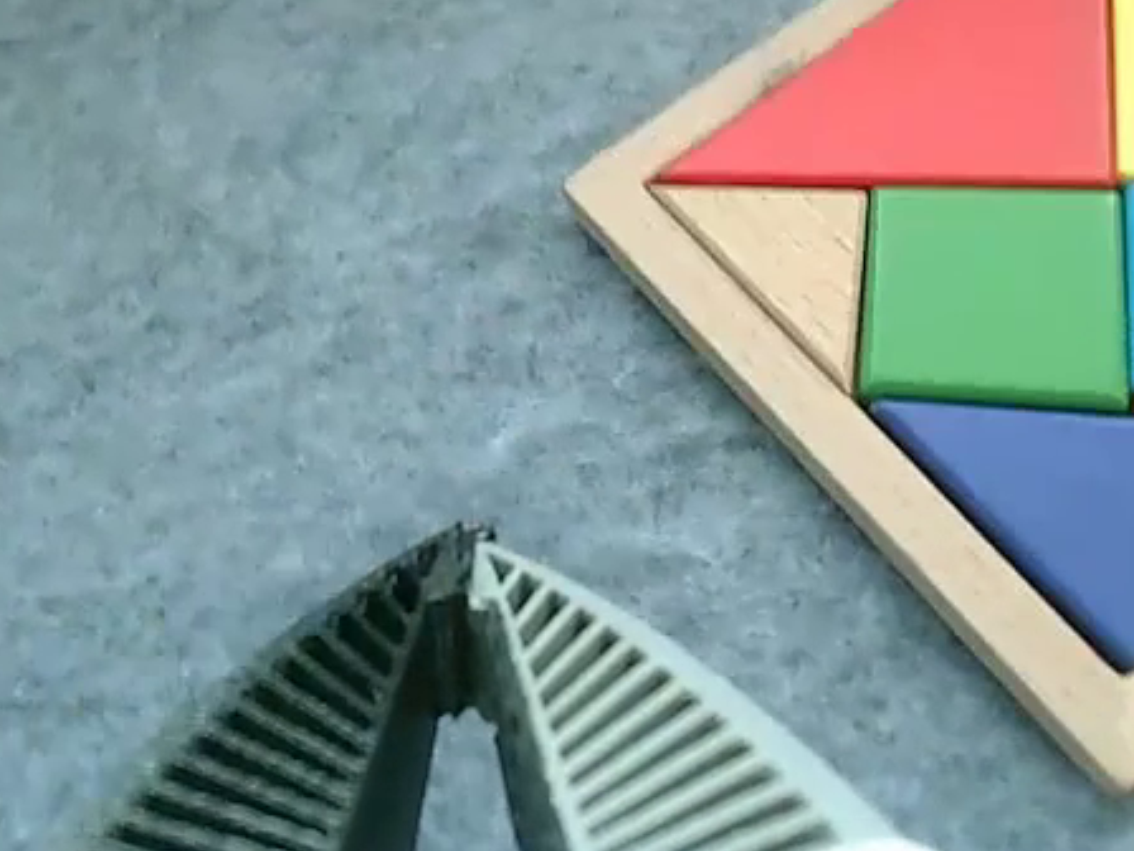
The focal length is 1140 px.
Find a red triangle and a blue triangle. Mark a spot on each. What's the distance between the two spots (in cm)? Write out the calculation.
Red triangle: at (975, 82), depth: about 18.1 cm
Blue triangle: at (1132, 520), depth: about 15.1 cm
Gap across the image: about 6.6 cm
Depth gap = 18.1 - 15.1 = 3.0 cm
Straight-line distance = sqrt(gap across the image^2 + depth gap^2) = sqrt(6.6^2 + 3.0^2) = 7.2 cm
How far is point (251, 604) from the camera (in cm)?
18.2
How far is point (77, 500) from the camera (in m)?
0.20
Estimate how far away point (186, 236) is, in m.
0.21
